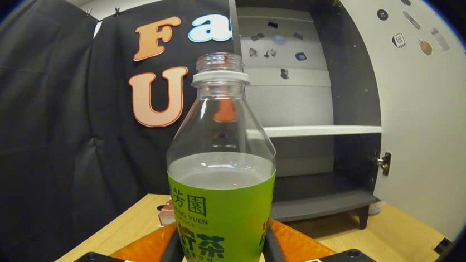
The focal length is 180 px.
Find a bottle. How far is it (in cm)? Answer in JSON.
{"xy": [221, 150], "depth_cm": 8.6}
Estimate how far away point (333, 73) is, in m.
0.536
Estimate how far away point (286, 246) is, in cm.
8.9
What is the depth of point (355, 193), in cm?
34.5
